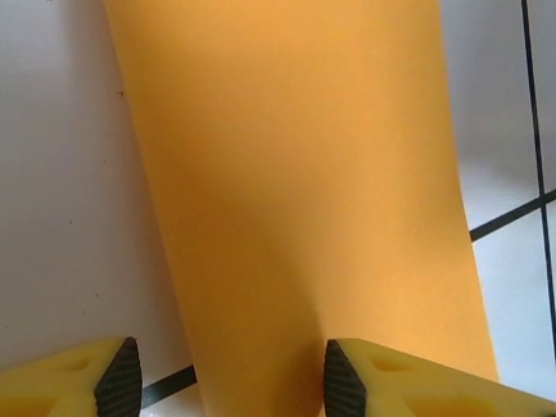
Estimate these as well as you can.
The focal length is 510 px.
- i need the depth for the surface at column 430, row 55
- The surface at column 430, row 55 sits about 5.0in away.
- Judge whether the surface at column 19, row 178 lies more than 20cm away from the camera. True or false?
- False.
